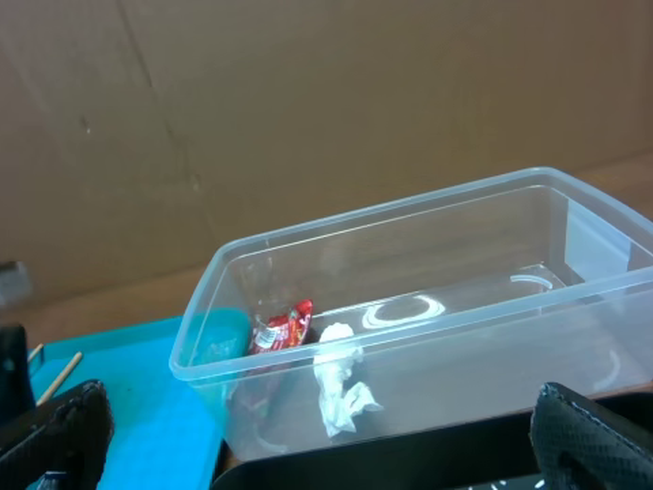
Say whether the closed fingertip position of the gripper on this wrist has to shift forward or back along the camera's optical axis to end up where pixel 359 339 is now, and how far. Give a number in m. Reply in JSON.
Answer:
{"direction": "forward", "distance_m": 0.161}

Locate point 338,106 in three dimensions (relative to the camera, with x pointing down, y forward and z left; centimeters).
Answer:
(-17.6, 56.3, -1.5)

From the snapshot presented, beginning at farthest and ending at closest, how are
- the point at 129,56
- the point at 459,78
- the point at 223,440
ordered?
the point at 459,78, the point at 129,56, the point at 223,440

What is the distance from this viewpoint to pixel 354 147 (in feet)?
1.927

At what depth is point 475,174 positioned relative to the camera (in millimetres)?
615

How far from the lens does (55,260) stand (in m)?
0.633

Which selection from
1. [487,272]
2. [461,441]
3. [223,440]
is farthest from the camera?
[487,272]

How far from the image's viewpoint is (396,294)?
45.4cm

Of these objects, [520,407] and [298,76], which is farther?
[298,76]

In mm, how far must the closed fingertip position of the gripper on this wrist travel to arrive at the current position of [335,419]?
219

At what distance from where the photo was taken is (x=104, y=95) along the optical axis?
1.769ft

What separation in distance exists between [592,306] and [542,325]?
30 millimetres

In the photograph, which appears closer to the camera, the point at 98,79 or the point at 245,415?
the point at 245,415

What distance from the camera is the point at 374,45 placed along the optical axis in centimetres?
53.4

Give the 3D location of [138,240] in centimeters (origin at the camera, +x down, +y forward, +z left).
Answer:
(-0.7, 62.7, 27.0)

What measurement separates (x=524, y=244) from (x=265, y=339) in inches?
10.34

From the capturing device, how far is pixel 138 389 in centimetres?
41.6

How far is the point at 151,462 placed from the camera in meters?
0.334

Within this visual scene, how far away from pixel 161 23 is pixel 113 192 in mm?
227

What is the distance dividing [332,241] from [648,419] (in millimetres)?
275

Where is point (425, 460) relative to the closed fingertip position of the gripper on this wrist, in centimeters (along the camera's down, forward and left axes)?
(9.0, 16.1, -5.9)

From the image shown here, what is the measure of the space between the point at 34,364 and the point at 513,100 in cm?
66.0

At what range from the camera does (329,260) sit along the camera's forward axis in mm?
441

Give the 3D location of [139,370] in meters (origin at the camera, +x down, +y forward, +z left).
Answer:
(0.127, 0.442, 0.189)

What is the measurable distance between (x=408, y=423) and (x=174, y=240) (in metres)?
0.448

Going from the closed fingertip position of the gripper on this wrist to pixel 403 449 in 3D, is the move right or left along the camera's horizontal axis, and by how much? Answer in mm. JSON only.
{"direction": "right", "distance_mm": 46}

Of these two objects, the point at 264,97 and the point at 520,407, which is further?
the point at 264,97
